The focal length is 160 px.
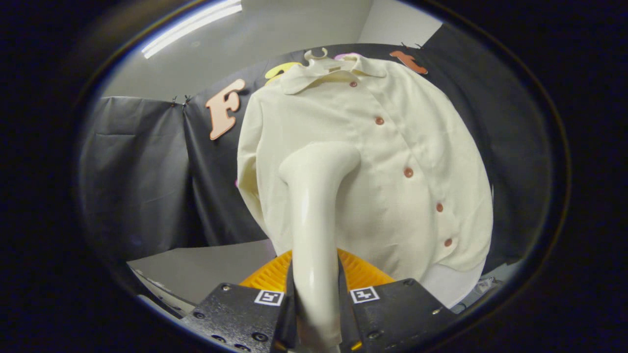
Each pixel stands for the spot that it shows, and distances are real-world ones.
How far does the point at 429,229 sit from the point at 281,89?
374mm

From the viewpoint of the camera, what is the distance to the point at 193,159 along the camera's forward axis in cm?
59.2

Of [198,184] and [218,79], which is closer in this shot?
[198,184]

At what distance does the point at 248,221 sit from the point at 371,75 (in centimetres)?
68.5

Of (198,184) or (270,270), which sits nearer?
(270,270)

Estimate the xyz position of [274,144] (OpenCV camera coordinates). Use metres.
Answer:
(-0.068, -0.069, 0.236)

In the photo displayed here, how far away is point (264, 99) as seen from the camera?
0.262 meters

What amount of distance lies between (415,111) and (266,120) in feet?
0.865

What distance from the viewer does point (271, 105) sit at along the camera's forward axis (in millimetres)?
252

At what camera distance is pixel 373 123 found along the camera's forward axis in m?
0.221

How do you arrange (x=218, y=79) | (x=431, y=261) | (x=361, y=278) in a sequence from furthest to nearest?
(x=218, y=79) > (x=431, y=261) > (x=361, y=278)

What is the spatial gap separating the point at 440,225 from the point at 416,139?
0.159m

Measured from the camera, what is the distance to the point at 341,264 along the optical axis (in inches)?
4.09

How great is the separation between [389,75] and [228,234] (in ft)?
2.711

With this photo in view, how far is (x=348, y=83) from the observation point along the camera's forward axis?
231mm

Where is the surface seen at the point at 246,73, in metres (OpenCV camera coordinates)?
(-0.393, -0.696, 0.618)

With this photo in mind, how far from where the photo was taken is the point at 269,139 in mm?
239

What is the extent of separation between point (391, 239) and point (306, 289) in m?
0.158

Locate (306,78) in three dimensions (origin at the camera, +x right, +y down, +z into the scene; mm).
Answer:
(-20, -217, 233)

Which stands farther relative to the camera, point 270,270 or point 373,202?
point 373,202

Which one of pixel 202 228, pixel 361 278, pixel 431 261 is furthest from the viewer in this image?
pixel 202 228

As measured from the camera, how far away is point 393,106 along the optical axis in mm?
224

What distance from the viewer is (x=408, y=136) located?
215 millimetres
